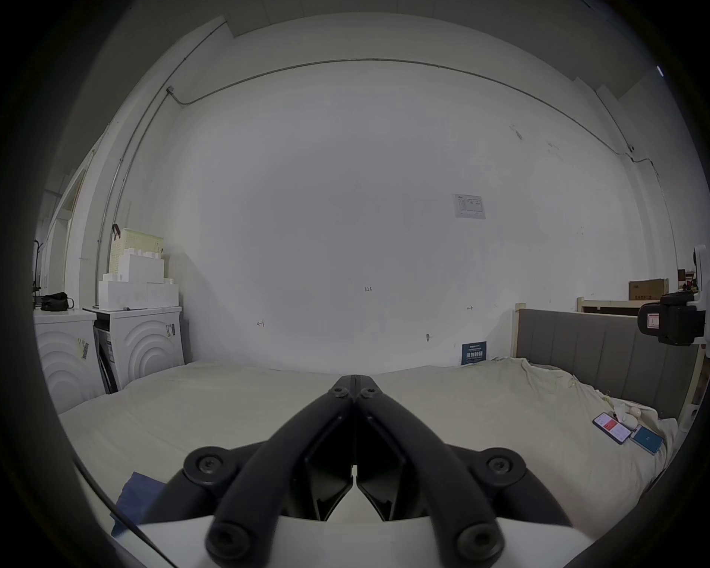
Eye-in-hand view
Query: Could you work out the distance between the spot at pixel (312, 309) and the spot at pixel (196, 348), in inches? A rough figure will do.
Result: The distance is about 37 inches.
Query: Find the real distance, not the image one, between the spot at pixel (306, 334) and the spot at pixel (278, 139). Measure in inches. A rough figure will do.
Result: Straight line: 54 inches.
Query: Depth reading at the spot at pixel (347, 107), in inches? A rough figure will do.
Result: 48 inches, roughly.
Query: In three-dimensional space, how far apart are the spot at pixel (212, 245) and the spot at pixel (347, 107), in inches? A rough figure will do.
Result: It comes to 55 inches.
